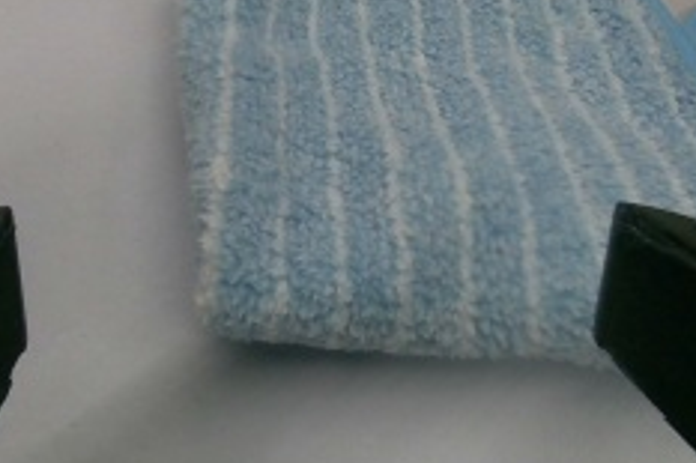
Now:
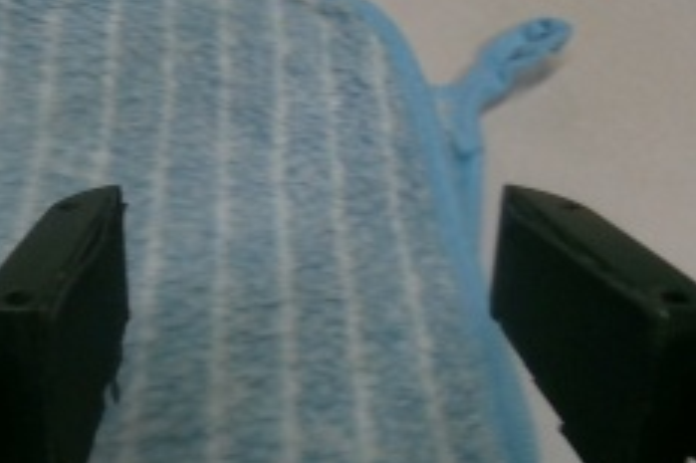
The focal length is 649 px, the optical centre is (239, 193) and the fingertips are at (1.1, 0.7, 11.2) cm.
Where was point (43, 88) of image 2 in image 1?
[357, 7]
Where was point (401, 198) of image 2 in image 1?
[681, 102]
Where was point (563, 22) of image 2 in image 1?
out of view
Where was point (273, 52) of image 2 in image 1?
out of view
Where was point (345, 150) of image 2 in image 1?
[618, 68]
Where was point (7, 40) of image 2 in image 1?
out of view
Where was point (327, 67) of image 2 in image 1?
[586, 7]
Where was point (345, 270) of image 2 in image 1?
[650, 149]
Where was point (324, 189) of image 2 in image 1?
[608, 96]
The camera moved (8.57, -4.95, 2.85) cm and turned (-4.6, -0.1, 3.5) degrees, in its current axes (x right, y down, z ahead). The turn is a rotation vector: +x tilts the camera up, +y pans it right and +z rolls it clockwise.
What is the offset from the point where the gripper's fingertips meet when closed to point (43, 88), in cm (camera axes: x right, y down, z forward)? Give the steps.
Match in image 1: (357, 7)
Lens distortion: small
Corrected for the turn = (357, 7) rotated by (4.6, 0.1, -3.5) degrees = (348, -58)
Parallax in x = 348 − 43 = 305 px
Pixels from centre = 348 − 239 = 109 px
Depth = (focal length × move right − pixels from centre × move ahead) / parallax = (649 × 8.57 − 109 × 2.85) / 305 = (5561.93 − 310.65) / 305 = 5251.28 / 305 = 17.2 cm
Right of the camera = (x − centre x) × depth / focal length = (43 − 239) × 17.2 / 649 = -5.2 cm
Down from the camera = (y − centre y) × depth / focal length = (88 − 193) × 17.2 / 649 = -2.8 cm
From the fingertips = (right, down, depth) − fingertips = (-5.2, -2.8, 17.2) − (1.1, 0.7, 11.2) = (-6.3, -3.5, 6.0) cm
Is that point where the fingertips would close? no
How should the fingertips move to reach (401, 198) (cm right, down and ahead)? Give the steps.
Match in image 1: (681, 102)
Lens distortion: small
Corrected for the turn = (681, 102) rotated by (4.6, 0.1, -3.5) degrees = (682, 21)
Parallax in x = 682 − 401 = 281 px
Pixels from centre = 682 − 239 = 443 px
Depth = (focal length × move right − pixels from centre × move ahead) / parallax = (649 × 8.57 − 443 × 2.85) / 281 = (5561.93 − 1262.55) / 281 = 4299.38 / 281 = 15.3 cm
Right of the camera = (x − centre x) × depth / focal length = (401 − 239) × 15.3 / 649 = 3.8 cm
Down from the camera = (y − centre y) × depth / focal length = (198 − 193) × 15.3 / 649 = 0.1 cm
From the fingertips = (right, down, depth) − fingertips = (3.8, 0.1, 15.3) − (1.1, 0.7, 11.2) = (2.7, -0.6, 4.1) cm
Is that point where the fingertips would close? no
